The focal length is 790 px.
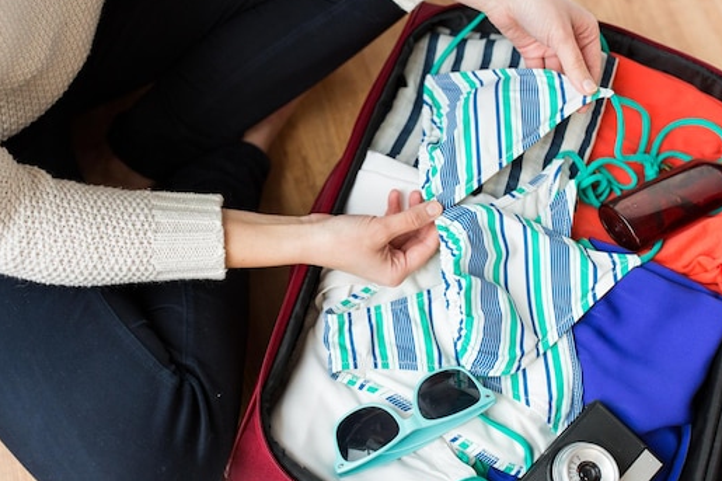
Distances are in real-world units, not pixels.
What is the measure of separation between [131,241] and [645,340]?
19.3 inches

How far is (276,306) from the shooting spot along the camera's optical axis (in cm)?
102

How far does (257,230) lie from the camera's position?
716 millimetres

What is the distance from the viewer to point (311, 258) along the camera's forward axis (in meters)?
0.74

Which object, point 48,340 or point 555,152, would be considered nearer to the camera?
point 48,340

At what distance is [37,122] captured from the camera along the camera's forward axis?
30.7 inches

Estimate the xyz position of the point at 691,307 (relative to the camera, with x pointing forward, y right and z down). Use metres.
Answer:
(0.76, 0.32, 0.06)

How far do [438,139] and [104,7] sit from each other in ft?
1.31

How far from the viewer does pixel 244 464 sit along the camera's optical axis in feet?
2.55

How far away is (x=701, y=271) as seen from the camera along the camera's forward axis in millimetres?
792

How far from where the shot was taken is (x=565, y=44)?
80 centimetres

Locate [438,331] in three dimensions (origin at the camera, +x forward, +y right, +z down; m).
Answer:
(0.78, 0.08, 0.09)

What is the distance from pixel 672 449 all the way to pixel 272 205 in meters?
0.58

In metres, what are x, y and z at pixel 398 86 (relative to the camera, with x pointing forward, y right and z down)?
(0.95, 0.05, -0.19)

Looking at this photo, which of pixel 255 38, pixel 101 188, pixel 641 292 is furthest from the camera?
pixel 255 38

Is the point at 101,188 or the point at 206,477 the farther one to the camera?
the point at 206,477

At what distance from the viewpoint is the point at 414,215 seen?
755 millimetres

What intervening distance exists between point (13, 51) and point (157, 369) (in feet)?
1.04

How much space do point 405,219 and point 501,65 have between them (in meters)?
0.28

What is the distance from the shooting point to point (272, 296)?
1.02 meters

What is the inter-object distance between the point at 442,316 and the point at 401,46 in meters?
0.35

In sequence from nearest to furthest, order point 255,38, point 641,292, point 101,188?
point 101,188, point 641,292, point 255,38
